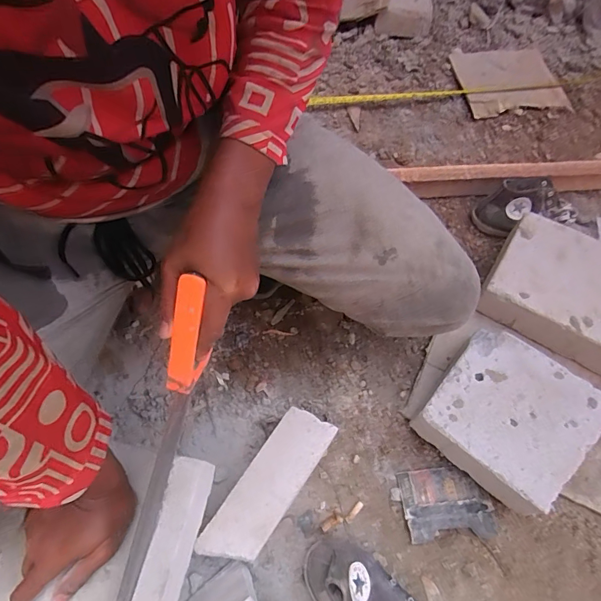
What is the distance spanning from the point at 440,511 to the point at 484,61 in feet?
3.64

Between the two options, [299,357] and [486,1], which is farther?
[486,1]

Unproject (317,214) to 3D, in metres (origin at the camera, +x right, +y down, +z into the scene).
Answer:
(0.020, -0.101, 0.468)

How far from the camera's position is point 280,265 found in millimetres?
506

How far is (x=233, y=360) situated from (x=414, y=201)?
0.38 m

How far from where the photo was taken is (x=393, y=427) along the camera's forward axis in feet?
2.01

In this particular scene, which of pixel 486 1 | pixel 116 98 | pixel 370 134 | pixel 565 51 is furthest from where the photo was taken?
pixel 486 1

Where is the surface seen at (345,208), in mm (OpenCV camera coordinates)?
(53, -107, 464)

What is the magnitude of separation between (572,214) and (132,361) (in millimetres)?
844

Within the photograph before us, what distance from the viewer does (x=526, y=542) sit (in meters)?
0.54

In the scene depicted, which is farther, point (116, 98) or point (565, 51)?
point (565, 51)

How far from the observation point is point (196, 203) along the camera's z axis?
34.6 centimetres

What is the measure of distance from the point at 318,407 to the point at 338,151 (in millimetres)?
379

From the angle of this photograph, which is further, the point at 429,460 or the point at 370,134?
the point at 370,134

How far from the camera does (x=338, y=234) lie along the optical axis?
474mm

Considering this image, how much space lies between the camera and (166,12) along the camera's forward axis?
225 millimetres

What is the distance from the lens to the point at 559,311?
1.997 ft

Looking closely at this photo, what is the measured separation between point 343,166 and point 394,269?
0.452ft

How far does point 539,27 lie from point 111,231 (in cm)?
139.8

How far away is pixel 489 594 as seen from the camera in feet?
1.68

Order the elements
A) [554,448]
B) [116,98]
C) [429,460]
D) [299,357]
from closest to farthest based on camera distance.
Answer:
[116,98] → [554,448] → [429,460] → [299,357]

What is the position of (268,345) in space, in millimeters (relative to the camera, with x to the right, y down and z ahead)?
(-54, 76, 674)

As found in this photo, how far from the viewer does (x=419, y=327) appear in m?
0.53
